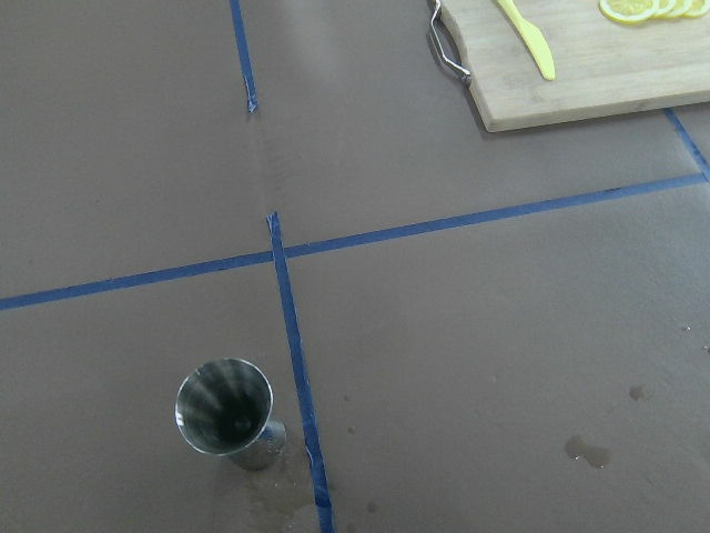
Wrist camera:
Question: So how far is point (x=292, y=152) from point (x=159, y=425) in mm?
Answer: 256

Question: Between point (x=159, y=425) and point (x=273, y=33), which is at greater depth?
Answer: point (x=273, y=33)

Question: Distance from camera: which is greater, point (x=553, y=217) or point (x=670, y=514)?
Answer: point (x=553, y=217)

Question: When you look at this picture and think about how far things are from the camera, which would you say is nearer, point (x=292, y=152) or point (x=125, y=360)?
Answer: point (x=125, y=360)

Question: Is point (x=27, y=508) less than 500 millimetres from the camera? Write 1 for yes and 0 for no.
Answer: 1

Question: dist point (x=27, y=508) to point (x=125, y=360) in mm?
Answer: 111

